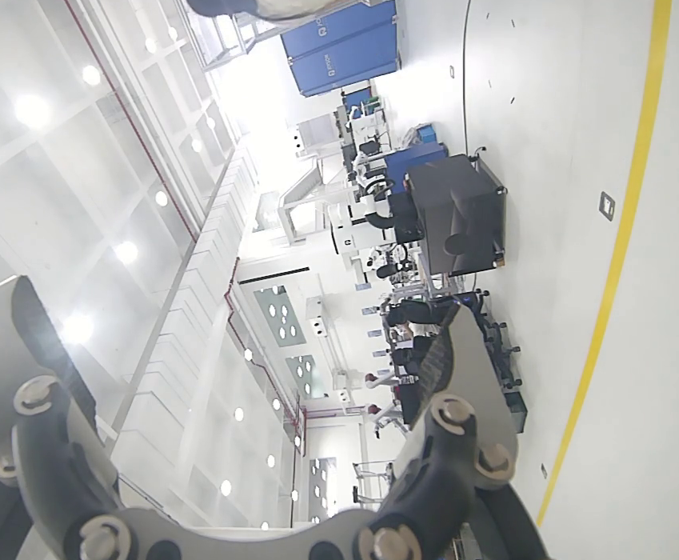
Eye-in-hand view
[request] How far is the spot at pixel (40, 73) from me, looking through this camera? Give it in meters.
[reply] Its depth is about 3.936 m.
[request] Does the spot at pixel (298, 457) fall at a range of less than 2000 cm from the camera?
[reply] yes
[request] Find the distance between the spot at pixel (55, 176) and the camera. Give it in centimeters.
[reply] 383.7 cm, roughly.
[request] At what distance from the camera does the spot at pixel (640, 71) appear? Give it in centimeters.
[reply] About 148.4 cm from the camera.
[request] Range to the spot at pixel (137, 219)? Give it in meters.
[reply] Estimated at 5.325 m.
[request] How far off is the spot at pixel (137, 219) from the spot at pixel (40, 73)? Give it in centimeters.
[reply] 220.9 cm or so.
